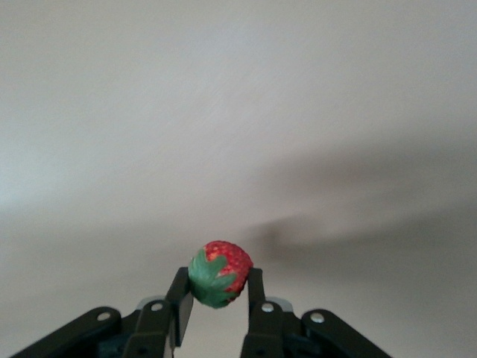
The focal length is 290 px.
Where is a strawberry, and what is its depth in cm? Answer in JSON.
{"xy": [219, 268], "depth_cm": 13.9}
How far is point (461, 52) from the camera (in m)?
0.18
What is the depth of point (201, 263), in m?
0.14
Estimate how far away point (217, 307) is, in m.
0.14
